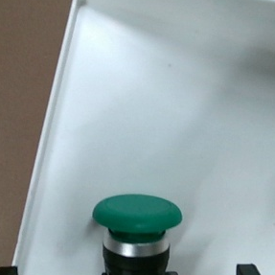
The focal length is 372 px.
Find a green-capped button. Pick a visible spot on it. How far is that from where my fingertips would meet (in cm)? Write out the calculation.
Where the fingertips would meet: pixel (127, 271), depth ≈ 16.4 cm
Green-capped button: pixel (136, 214), depth ≈ 15.7 cm
Forward = object depth - fingertip depth = 15.7 - 16.4 = -0.7 cm
Right of the fingertips ≈ 0.4 cm
Down from the fingertips ≈ -2.7 cm
Distance = √(forward² + right² + down²) = √((-0.7)² + 0.4² + (-2.7)²) = 2.8 cm
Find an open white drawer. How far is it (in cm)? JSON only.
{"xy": [48, 145], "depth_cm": 18.0}
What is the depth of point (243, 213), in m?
0.194
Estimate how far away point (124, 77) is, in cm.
18.2
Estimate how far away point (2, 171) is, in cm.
25.8
